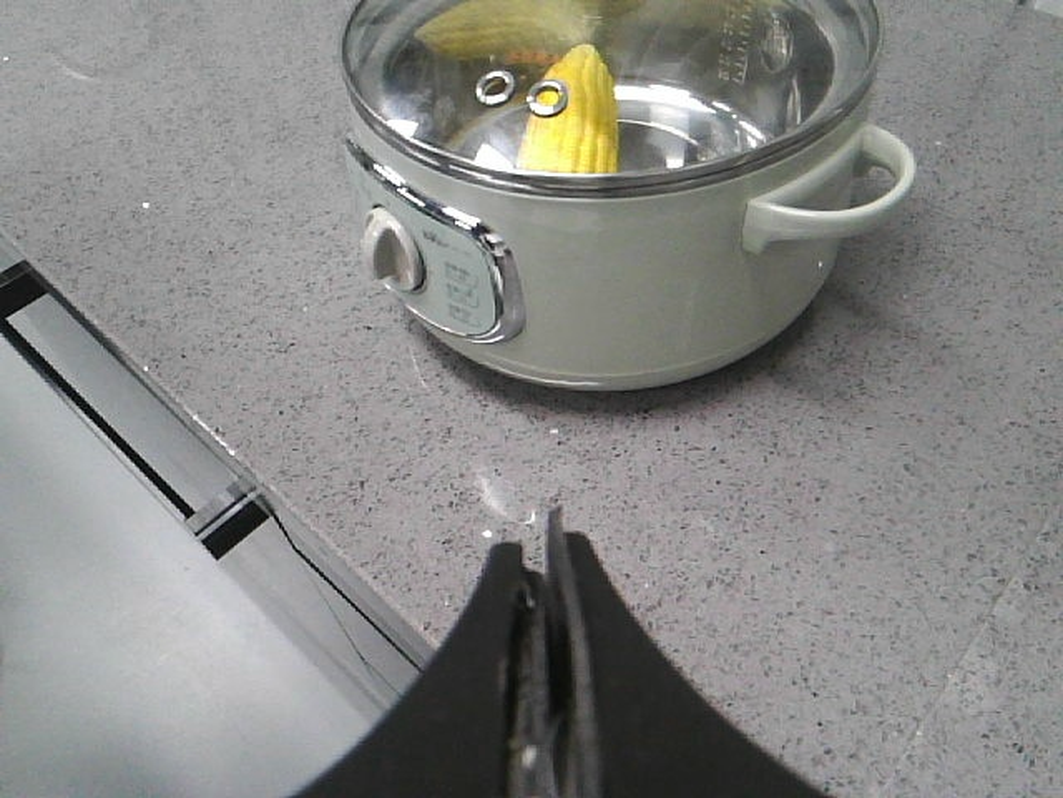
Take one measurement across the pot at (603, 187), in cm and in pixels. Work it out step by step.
Actual size: about 23.2 cm
Opposite edges: (356, 194), (907, 194)
Apparent size = 907 - 356 = 551 px
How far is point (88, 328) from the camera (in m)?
0.490
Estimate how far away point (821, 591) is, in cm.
33.9
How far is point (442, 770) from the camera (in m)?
0.064
